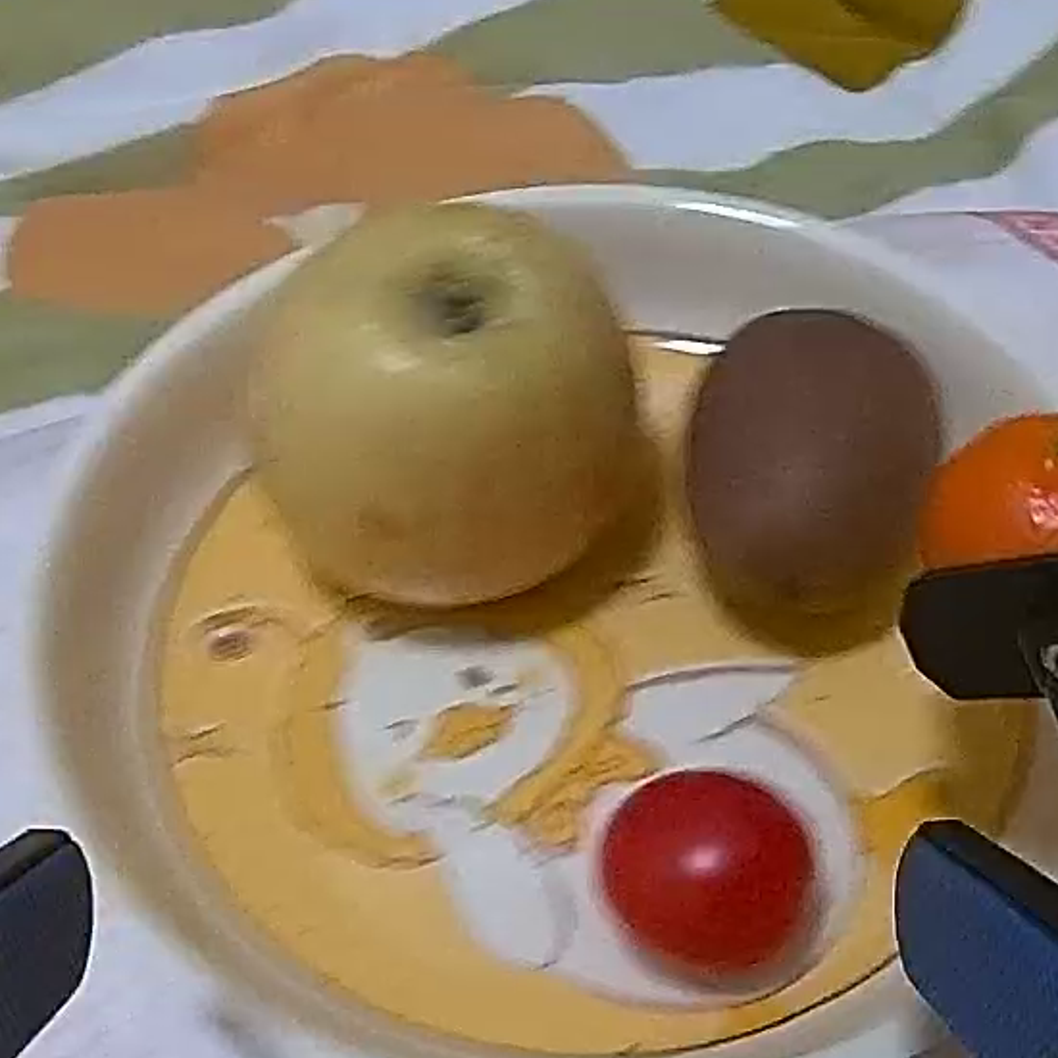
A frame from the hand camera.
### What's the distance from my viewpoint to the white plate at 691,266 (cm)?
30.5cm

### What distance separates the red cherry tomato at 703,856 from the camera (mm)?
210mm

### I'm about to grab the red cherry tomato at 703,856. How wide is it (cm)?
3.3cm

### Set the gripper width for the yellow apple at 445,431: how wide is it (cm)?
6.7cm

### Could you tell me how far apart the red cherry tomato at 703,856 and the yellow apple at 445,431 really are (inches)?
3.1in

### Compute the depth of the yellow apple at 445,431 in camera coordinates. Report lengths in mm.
235mm

